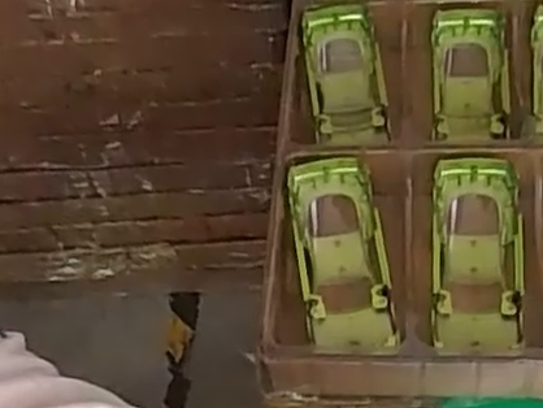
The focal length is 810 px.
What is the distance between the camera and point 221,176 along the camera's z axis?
1.030 metres

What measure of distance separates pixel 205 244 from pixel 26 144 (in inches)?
10.41

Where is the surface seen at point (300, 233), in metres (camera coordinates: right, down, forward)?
(0.018, 0.018, 0.506)

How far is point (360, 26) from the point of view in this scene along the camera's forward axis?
2.007ft

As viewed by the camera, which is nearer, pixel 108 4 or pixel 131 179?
pixel 108 4

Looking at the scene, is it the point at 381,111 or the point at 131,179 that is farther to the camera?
the point at 131,179

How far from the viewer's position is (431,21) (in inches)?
23.74

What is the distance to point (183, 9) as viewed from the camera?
83.3cm

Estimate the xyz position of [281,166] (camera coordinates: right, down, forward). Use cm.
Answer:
(0.6, -2.4, 52.0)

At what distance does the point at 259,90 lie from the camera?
919 millimetres

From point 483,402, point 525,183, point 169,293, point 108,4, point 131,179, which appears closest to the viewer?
point 483,402

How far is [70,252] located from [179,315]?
0.576 ft

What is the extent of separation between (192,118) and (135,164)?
113 millimetres

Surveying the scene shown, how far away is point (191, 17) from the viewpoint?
0.841 meters

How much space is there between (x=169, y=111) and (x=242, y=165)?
0.383 ft

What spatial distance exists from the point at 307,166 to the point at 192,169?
1.719 feet

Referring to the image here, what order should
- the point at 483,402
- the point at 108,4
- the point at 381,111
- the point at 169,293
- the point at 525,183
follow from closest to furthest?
the point at 483,402, the point at 525,183, the point at 381,111, the point at 108,4, the point at 169,293

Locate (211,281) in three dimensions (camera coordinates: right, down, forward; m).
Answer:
(-0.085, 0.110, 1.153)

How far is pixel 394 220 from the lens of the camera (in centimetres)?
54.2

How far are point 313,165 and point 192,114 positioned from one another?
1.527ft

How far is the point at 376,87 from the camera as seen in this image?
1.979 ft

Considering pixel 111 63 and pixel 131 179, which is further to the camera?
pixel 131 179

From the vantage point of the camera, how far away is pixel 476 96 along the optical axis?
588mm
